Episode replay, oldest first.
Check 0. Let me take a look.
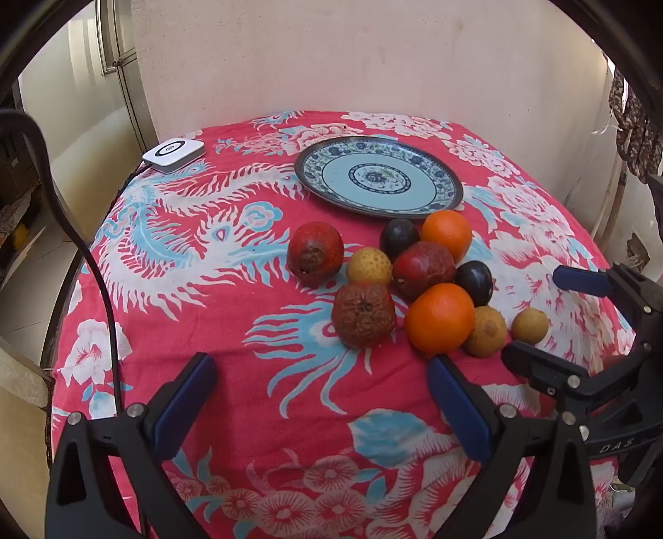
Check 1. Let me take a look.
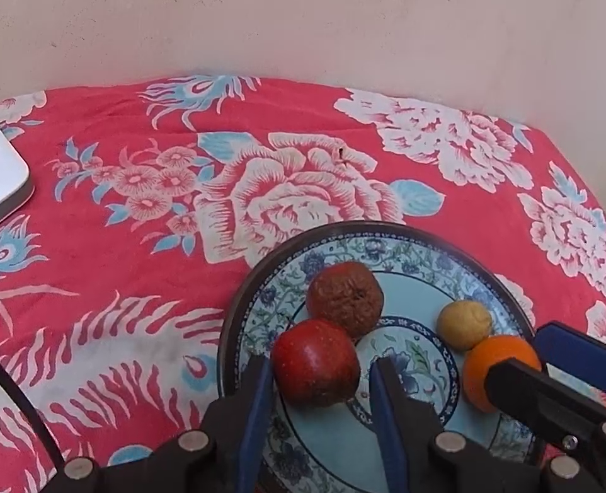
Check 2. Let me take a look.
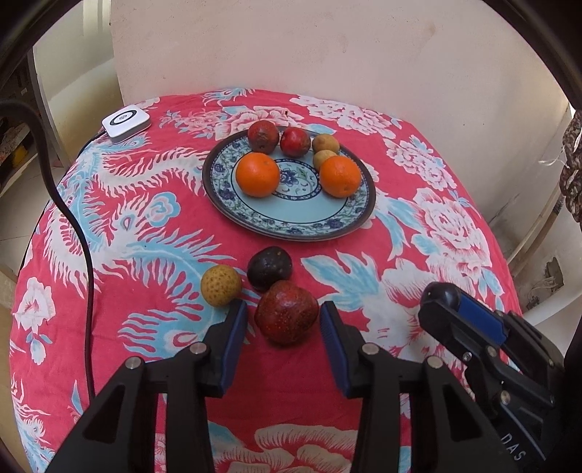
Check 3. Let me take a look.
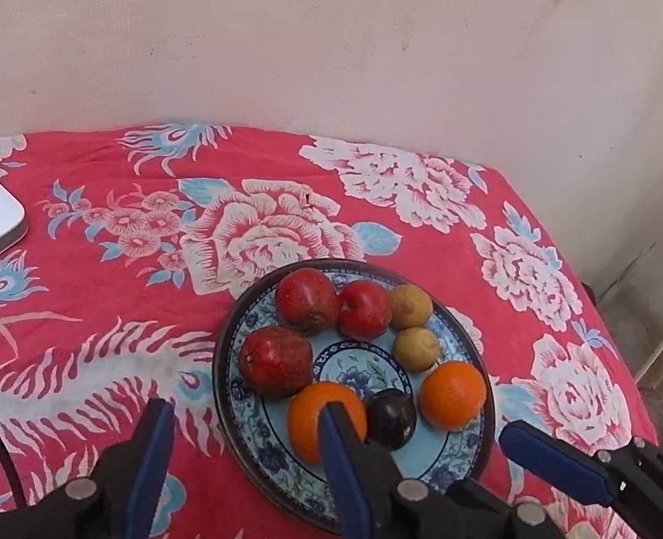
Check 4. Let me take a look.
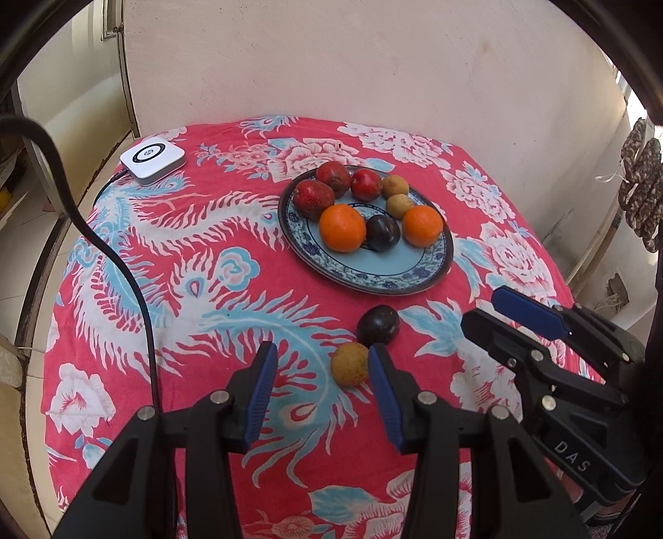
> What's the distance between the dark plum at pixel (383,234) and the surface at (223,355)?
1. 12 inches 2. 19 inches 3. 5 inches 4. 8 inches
3
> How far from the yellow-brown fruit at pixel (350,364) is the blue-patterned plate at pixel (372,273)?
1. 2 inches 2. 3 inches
2
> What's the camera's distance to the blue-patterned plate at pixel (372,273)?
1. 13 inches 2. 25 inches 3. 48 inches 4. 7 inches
4
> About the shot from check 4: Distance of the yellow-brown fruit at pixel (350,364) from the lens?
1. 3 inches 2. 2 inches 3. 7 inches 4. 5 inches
4
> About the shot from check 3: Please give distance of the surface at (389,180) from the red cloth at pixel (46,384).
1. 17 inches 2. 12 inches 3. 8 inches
2
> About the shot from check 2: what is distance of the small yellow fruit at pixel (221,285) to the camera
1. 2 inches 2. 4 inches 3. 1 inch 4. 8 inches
2
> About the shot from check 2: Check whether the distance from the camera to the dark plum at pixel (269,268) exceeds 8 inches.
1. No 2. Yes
1
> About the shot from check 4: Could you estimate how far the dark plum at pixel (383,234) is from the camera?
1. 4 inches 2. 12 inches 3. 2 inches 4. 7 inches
4
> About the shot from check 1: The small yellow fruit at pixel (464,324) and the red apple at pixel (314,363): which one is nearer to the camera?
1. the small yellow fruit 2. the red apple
2
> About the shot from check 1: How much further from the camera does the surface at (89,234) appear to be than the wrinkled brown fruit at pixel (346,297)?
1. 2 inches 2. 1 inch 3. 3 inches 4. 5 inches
2
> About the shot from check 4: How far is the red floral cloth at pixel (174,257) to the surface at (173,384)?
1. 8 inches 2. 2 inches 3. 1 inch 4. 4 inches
4
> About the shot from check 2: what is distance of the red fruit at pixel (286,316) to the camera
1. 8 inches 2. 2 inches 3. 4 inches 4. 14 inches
3
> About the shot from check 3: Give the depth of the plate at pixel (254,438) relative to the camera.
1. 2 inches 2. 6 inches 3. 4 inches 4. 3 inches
2
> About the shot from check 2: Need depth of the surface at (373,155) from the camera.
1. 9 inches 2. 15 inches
1
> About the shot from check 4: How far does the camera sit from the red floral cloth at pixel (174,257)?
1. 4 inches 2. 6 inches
2
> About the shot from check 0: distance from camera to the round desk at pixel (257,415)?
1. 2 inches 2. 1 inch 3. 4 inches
3
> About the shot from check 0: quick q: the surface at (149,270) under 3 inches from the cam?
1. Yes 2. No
2
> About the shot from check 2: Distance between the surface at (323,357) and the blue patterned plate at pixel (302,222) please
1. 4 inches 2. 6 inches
1
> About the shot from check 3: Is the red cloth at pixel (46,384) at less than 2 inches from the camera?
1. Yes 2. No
2
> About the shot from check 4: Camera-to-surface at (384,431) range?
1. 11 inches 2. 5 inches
2
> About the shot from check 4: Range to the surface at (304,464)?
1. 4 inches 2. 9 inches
1
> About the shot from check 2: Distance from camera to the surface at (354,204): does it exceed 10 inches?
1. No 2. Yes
1
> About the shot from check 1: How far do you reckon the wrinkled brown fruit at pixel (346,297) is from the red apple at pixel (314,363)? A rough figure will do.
1 inch
